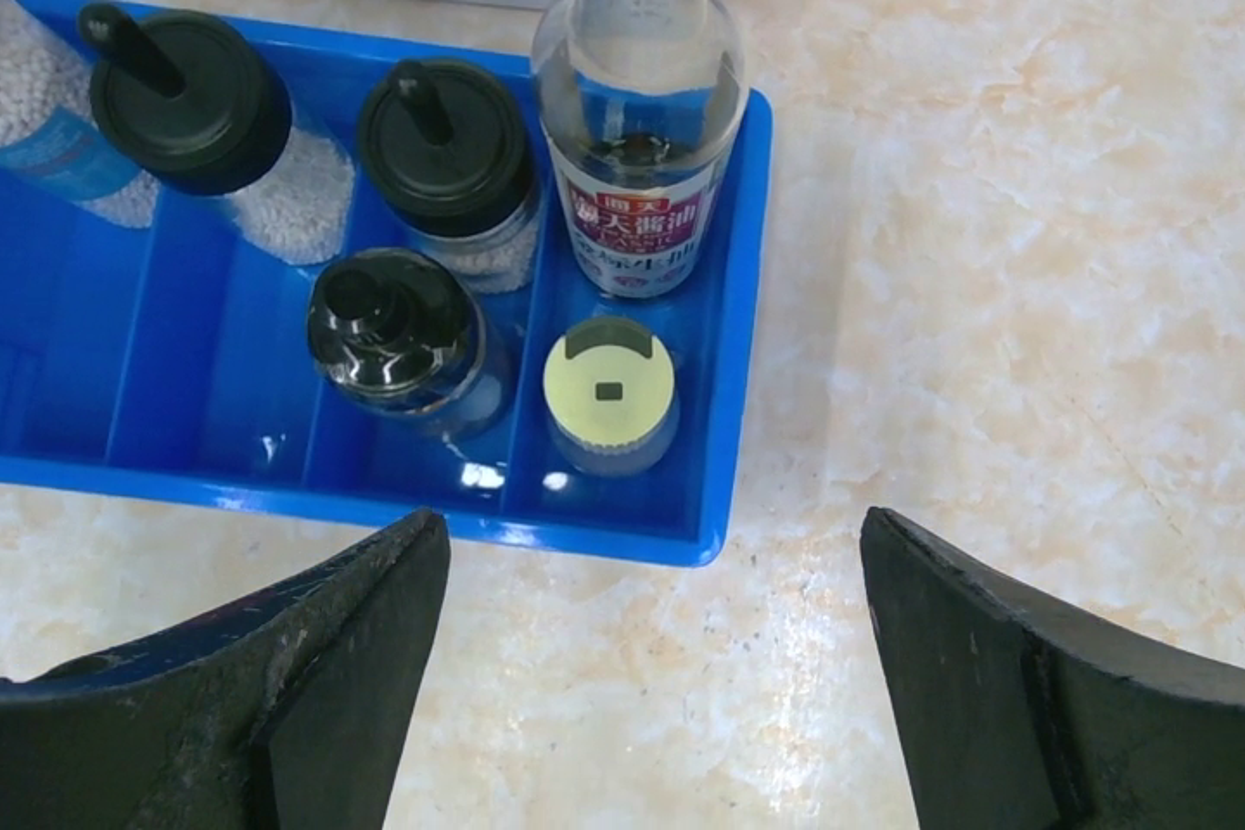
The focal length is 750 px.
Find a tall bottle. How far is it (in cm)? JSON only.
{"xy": [635, 59], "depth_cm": 19.3}
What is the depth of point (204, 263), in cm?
35.2
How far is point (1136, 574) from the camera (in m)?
0.383
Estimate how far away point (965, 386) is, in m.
0.389
